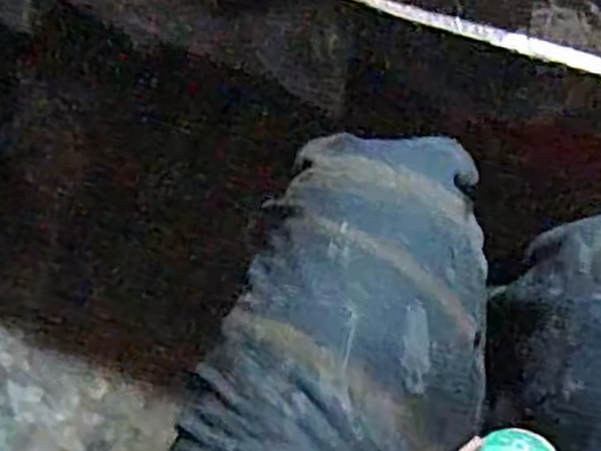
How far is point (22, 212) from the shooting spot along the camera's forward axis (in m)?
0.951

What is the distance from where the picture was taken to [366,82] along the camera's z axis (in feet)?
2.089

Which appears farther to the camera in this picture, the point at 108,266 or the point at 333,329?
the point at 108,266

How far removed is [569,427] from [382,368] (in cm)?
9.0

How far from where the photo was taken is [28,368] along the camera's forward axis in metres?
0.980

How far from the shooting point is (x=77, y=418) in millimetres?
981

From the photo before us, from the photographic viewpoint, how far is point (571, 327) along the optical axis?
42.0 centimetres

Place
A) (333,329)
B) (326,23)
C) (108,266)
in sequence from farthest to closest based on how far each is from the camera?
(108,266)
(326,23)
(333,329)

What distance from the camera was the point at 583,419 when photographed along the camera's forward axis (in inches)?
15.62

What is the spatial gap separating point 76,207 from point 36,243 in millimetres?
56

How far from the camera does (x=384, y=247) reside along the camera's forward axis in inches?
16.48

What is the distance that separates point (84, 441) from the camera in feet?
3.216

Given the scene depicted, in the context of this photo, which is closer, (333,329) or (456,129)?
(333,329)

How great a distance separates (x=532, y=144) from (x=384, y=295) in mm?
296

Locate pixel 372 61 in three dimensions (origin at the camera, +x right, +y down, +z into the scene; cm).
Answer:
(5.3, -12.1, 63.0)

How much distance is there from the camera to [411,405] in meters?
0.414

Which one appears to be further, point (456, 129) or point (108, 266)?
point (108, 266)

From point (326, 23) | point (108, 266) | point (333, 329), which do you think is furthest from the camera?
point (108, 266)

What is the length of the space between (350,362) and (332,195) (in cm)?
8.5

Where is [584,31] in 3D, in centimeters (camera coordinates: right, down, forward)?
(16.0, -10.9, 46.9)

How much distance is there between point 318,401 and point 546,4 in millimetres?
250

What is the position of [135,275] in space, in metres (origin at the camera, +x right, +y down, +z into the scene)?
(-0.178, 0.052, 0.980)

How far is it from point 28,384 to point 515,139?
0.604 m
